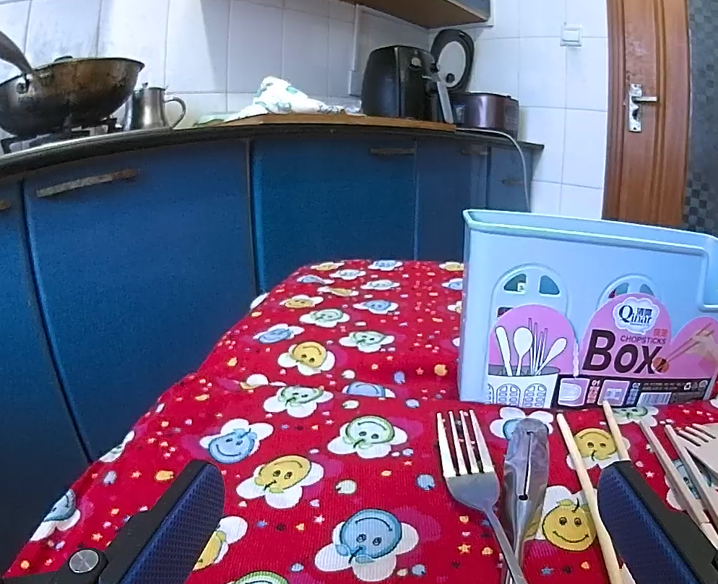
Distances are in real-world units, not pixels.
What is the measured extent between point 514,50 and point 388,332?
1636 mm

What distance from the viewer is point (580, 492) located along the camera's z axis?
6.74 inches

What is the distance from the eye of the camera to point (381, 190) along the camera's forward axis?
0.979m

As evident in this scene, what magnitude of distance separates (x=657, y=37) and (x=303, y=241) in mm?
1405

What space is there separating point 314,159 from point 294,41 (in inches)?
29.14

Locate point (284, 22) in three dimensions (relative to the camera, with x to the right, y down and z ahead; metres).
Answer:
(-0.260, -0.863, 1.235)

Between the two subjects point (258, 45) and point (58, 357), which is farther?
point (258, 45)

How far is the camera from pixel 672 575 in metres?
0.054

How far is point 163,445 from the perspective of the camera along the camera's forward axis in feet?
0.722

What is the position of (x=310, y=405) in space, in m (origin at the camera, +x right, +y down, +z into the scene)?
(-0.029, 0.067, 0.260)

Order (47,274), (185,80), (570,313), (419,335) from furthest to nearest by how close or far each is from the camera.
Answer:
(185,80) → (47,274) → (419,335) → (570,313)

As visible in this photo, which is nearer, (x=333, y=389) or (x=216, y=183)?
(x=333, y=389)

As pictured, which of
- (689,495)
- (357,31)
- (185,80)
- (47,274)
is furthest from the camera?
(357,31)

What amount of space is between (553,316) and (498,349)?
37mm

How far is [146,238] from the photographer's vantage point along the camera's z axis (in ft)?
2.013

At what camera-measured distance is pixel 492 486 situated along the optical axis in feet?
0.585

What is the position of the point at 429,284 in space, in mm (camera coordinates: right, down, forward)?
(77, -9, 484)

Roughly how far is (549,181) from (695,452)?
5.234ft

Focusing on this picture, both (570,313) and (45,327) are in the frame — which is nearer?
(570,313)

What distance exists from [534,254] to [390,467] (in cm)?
13.4

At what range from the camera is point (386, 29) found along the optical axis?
153.9 cm

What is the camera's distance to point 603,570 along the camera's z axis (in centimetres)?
12.9

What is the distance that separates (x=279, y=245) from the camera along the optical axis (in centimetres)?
80.5
